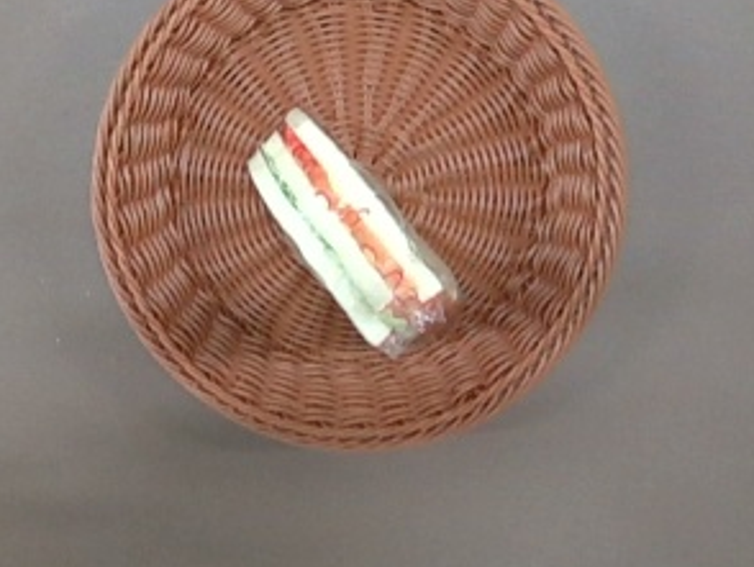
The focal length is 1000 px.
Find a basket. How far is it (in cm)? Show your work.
Location: (416, 42)
Endpoints: (93, 183), (624, 183)
Apparent span = 624 - 93 = 531 px
Real span: about 29.0 cm
Distance from the camera = focal length * real span / apparent span = 1000 * 29.0 / 531 = 54.6 cm
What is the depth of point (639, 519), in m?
0.637
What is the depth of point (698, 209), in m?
0.599
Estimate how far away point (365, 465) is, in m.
0.634
